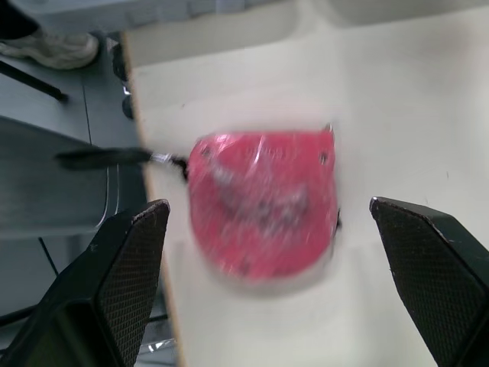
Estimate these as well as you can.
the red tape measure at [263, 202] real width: 57 millimeters
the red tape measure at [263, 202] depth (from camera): 110 millimeters
